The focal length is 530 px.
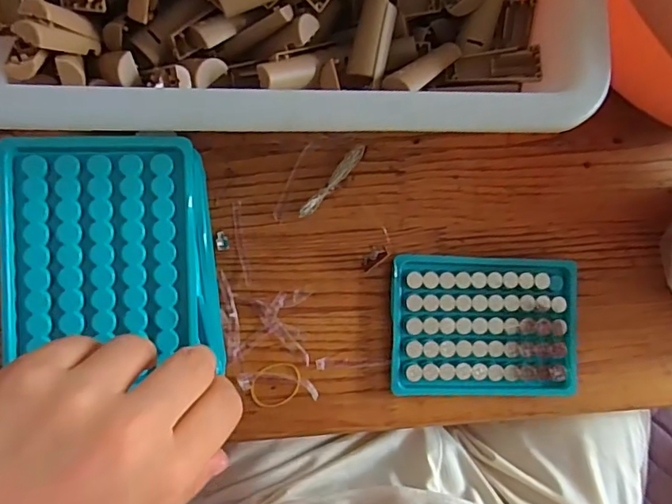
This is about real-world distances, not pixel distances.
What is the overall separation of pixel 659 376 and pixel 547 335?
102 mm

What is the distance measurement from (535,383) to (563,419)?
56 mm

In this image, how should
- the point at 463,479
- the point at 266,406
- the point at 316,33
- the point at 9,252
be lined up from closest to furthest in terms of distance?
the point at 9,252
the point at 316,33
the point at 266,406
the point at 463,479

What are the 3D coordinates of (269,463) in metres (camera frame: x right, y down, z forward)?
(-0.049, 0.155, 0.390)

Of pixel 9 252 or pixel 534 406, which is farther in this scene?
pixel 534 406

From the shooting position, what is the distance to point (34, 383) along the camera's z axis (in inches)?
6.32

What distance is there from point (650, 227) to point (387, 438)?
0.252 metres

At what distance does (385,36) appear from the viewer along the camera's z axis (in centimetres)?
28.7

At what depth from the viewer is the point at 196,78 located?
271mm

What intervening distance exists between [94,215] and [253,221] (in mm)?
115

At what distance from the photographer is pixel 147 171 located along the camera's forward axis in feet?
0.915

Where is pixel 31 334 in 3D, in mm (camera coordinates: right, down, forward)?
(-154, 42, 263)

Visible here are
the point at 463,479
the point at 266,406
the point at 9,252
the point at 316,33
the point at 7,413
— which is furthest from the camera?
the point at 463,479

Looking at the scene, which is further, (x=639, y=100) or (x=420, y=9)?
(x=639, y=100)

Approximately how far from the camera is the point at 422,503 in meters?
0.368

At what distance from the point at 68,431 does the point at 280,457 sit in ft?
0.838

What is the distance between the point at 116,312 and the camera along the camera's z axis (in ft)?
0.895

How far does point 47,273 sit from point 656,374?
16.40 inches

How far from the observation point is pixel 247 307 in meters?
0.361

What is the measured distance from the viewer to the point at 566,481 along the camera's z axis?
15.58 inches

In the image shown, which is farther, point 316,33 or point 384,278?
point 384,278

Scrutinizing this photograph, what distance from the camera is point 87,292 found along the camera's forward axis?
0.270m

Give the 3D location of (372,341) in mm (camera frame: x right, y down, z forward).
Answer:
(25, 63, 375)
